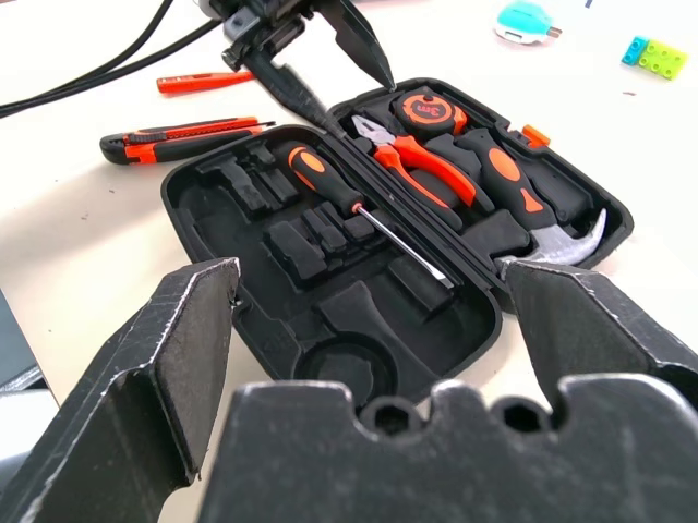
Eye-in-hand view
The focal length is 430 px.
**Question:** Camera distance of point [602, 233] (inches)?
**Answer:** about 12.4 in

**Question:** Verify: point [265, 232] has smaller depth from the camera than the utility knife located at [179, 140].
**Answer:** yes

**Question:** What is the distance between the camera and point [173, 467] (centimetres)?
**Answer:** about 6.6 cm

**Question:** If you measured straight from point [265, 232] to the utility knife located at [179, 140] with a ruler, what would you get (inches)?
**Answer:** about 5.5 in

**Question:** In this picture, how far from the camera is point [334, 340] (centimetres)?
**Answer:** about 25.7 cm

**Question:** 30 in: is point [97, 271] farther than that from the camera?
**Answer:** no

